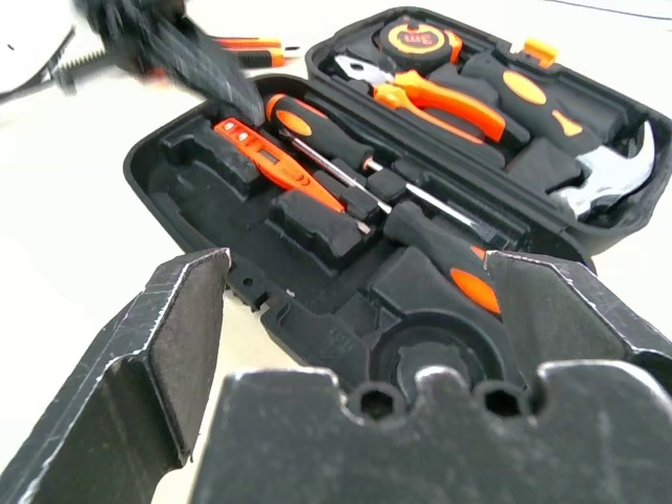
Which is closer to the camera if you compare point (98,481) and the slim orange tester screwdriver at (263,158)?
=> Point (98,481)
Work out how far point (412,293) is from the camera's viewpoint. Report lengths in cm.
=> Approx. 20.0 cm
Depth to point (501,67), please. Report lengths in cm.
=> Approx. 30.6 cm
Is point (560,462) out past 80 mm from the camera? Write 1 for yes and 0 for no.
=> 0
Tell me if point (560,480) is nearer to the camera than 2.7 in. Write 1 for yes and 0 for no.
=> 1
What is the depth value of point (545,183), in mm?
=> Approx. 245 mm
